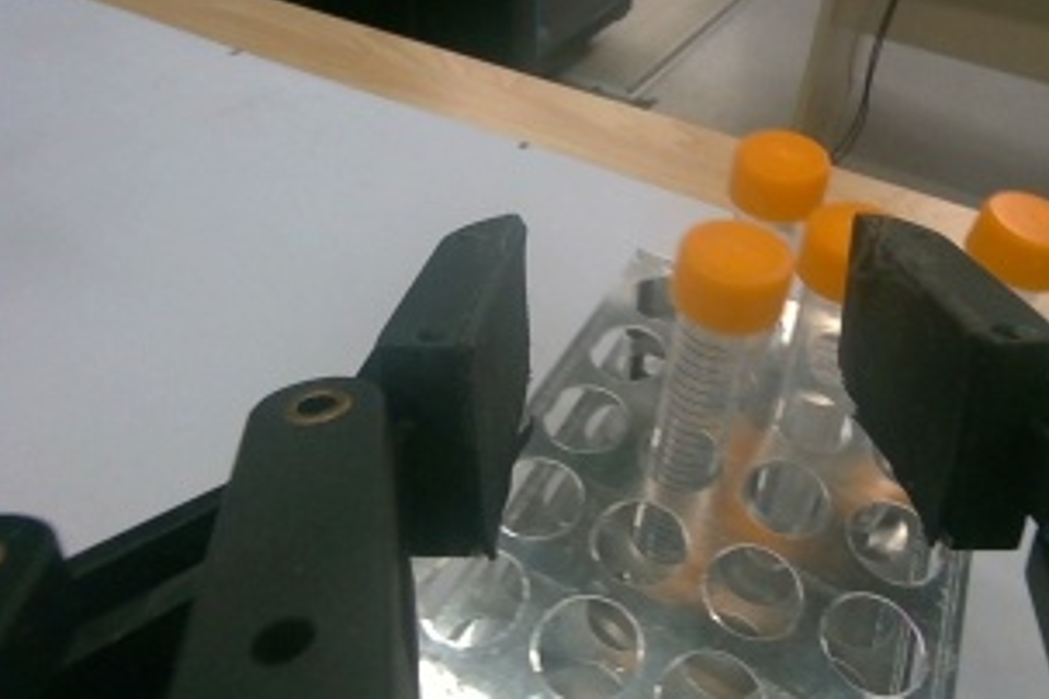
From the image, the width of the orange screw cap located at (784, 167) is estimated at 0.02 metres.
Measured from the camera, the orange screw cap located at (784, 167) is 0.16 metres away.
